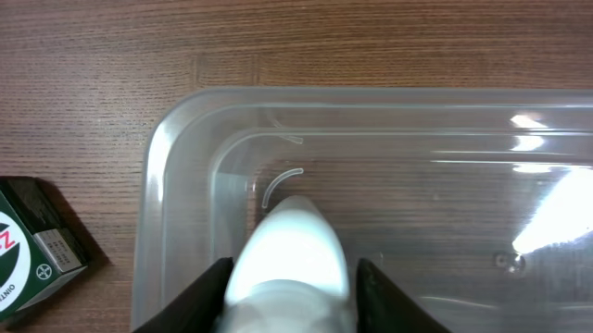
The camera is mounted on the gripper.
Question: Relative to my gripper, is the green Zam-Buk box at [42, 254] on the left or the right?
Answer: left

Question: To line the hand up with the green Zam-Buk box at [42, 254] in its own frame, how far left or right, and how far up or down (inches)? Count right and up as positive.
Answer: (-5.1, -1.3)

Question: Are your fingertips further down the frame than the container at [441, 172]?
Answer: yes

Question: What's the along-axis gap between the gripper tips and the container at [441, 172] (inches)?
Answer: 3.3

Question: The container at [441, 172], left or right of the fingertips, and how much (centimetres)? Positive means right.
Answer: 8.3

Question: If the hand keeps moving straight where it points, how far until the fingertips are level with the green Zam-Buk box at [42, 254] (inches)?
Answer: 1.8

